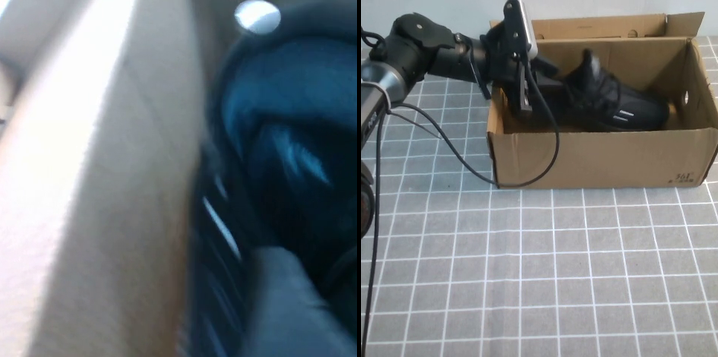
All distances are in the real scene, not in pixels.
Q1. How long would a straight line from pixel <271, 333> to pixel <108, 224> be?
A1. ~102 mm.

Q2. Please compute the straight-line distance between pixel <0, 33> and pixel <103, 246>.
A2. ~286 mm.

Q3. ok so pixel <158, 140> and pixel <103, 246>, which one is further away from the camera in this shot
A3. Pixel <158, 140>.

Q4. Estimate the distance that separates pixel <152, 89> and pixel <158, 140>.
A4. ~24 mm.

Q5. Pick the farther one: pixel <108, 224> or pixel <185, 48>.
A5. Pixel <185, 48>.

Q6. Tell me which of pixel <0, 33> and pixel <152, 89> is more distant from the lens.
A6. Pixel <0, 33>.

